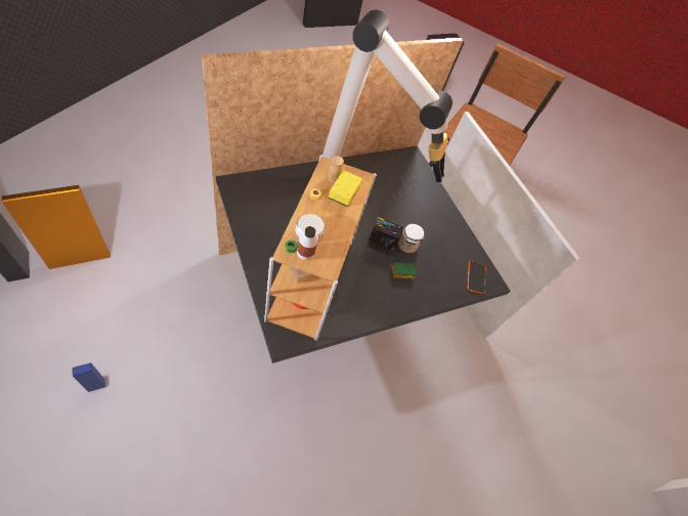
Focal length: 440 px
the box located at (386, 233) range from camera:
1.77 m.
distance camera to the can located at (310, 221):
1.27 m.
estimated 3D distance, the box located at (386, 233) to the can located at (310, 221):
0.57 m.
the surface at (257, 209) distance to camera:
1.82 m.
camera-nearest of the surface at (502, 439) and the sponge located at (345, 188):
The sponge located at (345, 188).
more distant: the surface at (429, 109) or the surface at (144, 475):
The surface at (144, 475).
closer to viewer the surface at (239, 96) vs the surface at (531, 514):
The surface at (239, 96).
